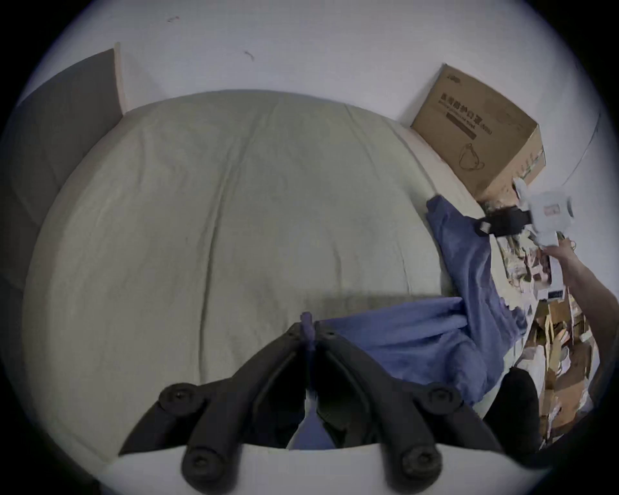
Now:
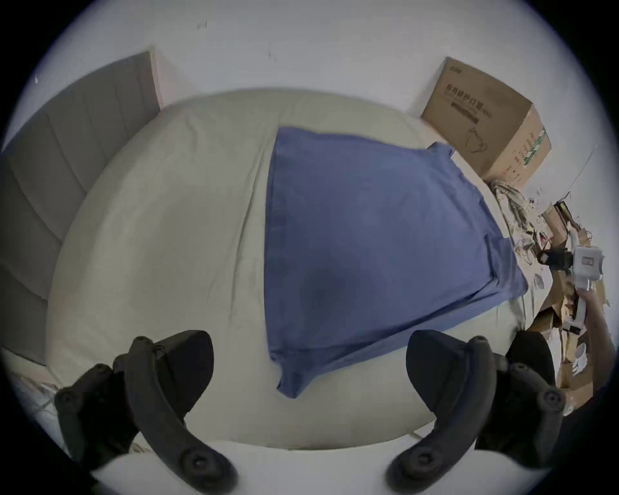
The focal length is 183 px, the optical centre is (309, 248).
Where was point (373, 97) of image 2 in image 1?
[361, 103]
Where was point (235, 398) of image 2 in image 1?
out of view
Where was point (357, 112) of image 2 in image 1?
[345, 122]
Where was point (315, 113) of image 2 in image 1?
[296, 124]
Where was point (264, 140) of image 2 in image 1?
[228, 167]
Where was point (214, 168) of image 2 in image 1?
[159, 216]
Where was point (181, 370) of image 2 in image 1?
on the gripper
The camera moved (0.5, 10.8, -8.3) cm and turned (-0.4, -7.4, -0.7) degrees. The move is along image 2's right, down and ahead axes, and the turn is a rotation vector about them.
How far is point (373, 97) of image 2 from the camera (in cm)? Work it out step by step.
Match in image 1: (361, 103)
Lens distortion: too large to triangulate
Depth by eye ≈ 74.4 cm
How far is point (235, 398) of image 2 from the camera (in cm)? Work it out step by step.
Match in image 1: out of view, so can't triangulate
Depth by eye ≈ 14.1 cm
